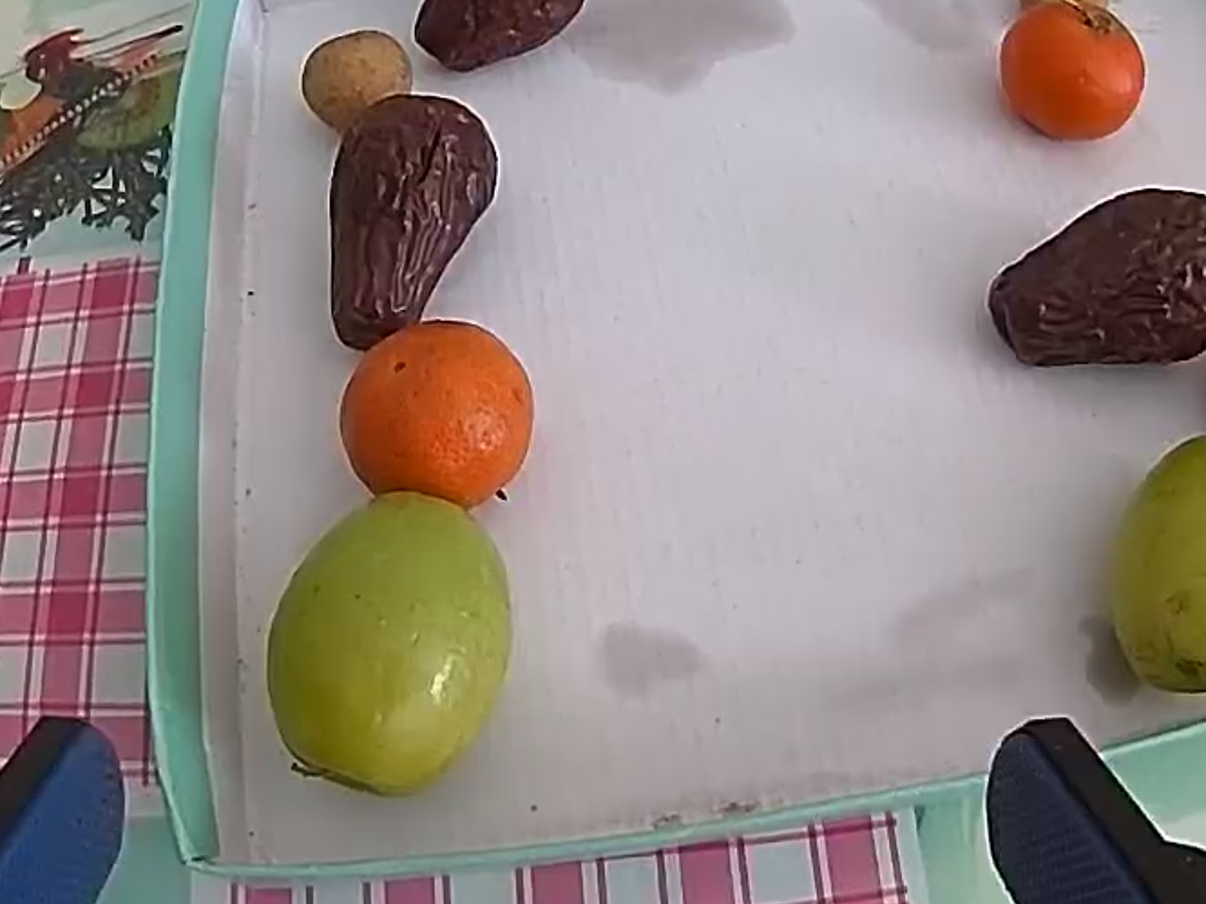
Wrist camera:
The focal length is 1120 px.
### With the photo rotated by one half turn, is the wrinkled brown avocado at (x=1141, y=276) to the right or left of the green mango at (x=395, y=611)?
left

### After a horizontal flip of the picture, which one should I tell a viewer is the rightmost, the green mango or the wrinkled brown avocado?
the green mango

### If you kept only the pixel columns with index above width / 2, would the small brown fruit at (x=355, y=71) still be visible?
no

